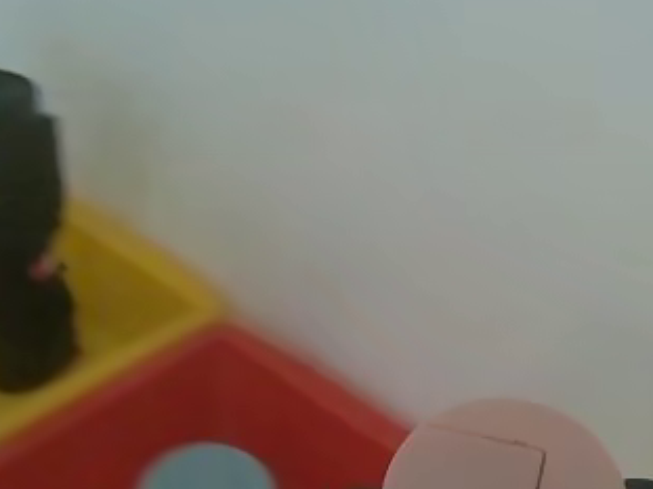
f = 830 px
the spot at pixel <507, 223> depth value:
13 inches
the spot at pixel <618, 385> depth value:
12 inches
the spot at pixel <82, 168> depth value:
20 inches
the spot at pixel <517, 475> depth value:
6 inches
the spot at pixel <404, 141> depth value:
14 inches
